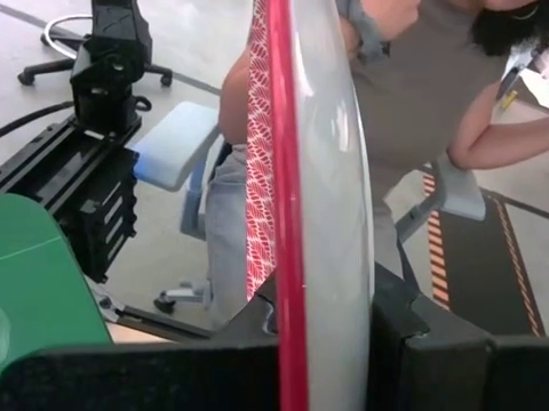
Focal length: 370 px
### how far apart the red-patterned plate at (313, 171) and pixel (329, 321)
2.5 centimeters

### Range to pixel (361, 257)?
6.7 centimeters

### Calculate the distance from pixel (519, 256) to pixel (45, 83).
257.7 centimeters

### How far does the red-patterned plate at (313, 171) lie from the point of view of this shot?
6.3 centimeters

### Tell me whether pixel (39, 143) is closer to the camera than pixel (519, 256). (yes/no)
yes

